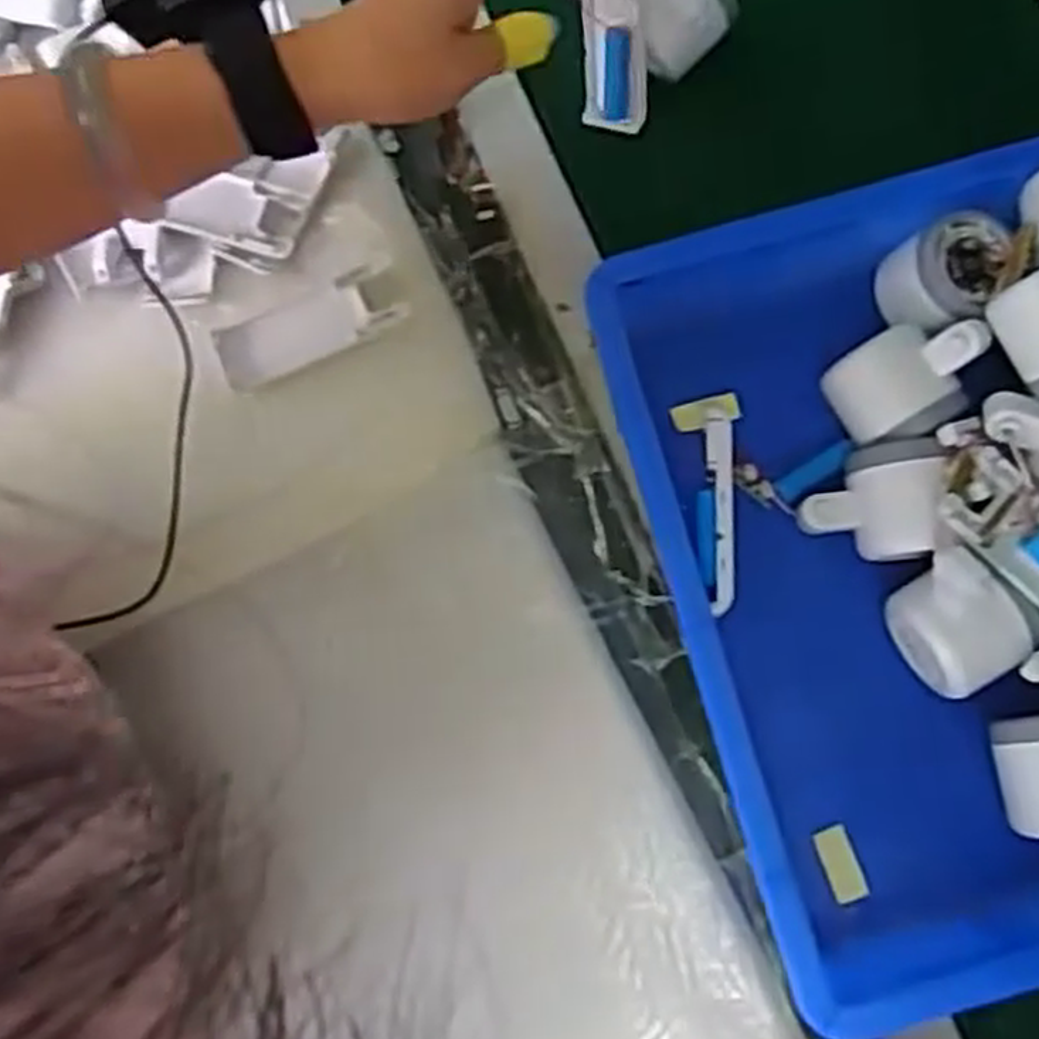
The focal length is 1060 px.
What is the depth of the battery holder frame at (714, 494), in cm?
53.3
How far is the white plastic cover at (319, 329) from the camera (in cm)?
57.6
